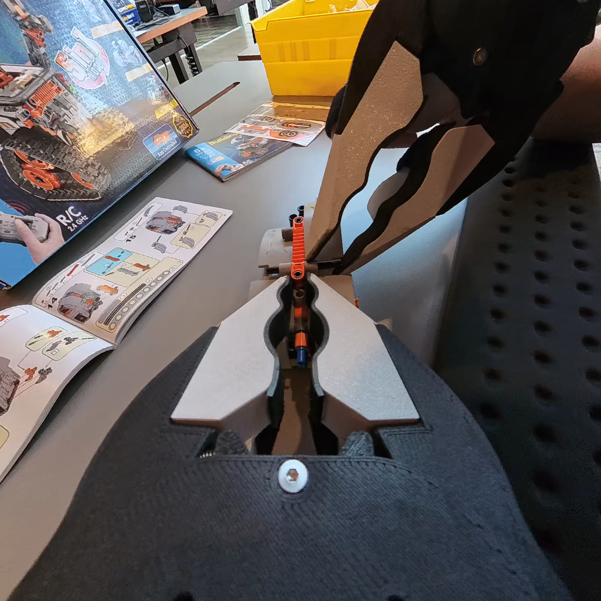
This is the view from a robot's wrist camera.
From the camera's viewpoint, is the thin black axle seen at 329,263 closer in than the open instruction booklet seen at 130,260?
yes
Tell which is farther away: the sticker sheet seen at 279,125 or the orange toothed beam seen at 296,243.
sticker sheet
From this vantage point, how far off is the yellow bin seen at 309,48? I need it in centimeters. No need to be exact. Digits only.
41
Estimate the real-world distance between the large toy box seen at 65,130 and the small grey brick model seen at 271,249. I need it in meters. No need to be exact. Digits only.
0.29
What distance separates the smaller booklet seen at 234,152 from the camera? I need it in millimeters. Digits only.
378
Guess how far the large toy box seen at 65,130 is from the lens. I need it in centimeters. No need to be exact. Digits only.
27
